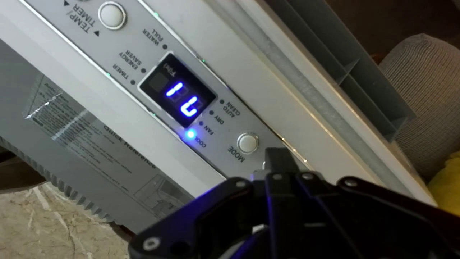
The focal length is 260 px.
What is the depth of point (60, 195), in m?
0.526
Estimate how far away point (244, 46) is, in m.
0.167
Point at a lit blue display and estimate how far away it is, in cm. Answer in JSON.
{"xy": [176, 89], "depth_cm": 16.8}
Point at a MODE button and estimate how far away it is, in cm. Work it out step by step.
Location: (248, 143)
Endpoints: (237, 143), (259, 143)
Apparent span = 259 − 237 = 22 px
Real span ≈ 1.5 cm
Depth = focal length × real span / apparent span = 260 × 1.5 / 22 = 17.7 cm
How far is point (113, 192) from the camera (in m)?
0.241
